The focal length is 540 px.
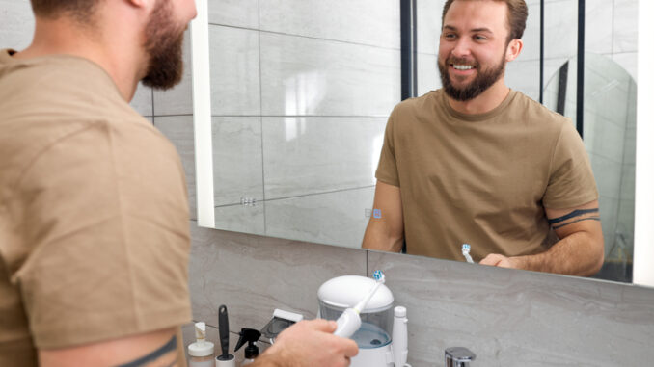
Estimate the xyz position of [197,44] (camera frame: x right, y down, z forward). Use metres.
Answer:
(-0.34, -0.36, 1.40)

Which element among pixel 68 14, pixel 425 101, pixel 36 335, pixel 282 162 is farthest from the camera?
pixel 282 162

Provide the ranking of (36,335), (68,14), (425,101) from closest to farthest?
(36,335), (68,14), (425,101)

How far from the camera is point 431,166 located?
99 centimetres

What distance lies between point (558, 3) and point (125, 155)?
691 mm

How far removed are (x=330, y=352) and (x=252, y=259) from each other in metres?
0.63

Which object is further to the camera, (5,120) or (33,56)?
(33,56)

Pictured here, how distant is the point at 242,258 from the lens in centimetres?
140

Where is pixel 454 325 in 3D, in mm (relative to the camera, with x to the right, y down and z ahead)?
(248, 276, 1041)

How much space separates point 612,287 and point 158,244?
2.40 ft

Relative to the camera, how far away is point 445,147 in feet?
3.18

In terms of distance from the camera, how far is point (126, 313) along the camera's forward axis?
46cm

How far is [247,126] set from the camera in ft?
4.33

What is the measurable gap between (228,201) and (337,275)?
374 millimetres

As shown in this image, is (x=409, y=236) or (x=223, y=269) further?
(x=223, y=269)

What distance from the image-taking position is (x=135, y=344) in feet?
1.55

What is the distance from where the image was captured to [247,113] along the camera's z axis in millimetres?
1315

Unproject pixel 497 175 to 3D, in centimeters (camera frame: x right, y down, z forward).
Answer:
(29, -1, 91)

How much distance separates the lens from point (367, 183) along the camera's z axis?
1086 mm

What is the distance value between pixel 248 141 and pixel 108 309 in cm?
90

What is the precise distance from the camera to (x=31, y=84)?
0.51 metres

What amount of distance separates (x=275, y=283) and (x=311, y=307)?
12 cm

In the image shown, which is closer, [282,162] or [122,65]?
[122,65]
